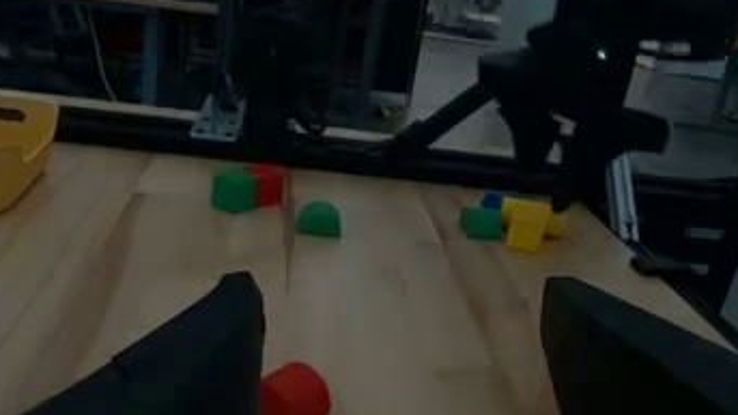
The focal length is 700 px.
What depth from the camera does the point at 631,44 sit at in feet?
1.83

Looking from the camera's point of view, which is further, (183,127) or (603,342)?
(183,127)

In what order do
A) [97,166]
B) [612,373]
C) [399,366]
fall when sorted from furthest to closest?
[97,166], [399,366], [612,373]

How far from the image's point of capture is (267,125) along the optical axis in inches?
29.55

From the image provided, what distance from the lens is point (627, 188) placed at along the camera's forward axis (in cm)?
74.6

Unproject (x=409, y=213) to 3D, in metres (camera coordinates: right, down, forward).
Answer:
(0.039, 0.006, 0.677)

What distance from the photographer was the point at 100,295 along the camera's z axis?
17.86 inches

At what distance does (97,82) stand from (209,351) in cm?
352.5

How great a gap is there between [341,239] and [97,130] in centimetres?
31.8

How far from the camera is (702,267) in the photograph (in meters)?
0.88

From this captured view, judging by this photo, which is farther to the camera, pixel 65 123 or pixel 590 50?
pixel 65 123

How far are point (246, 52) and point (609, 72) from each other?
0.36 metres

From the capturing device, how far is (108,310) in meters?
0.44

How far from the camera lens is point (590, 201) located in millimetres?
799

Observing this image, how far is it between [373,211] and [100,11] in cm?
298.9

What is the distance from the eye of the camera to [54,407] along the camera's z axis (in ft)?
0.21

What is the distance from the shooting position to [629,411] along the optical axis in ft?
0.27

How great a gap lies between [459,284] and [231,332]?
1.567ft

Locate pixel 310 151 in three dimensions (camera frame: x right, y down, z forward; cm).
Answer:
(-6.4, -6.1, 76.1)

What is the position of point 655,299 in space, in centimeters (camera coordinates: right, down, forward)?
(23.6, 7.6, 58.0)

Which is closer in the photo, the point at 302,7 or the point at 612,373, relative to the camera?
the point at 612,373

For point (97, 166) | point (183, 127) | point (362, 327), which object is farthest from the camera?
point (183, 127)

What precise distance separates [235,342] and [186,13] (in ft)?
9.82
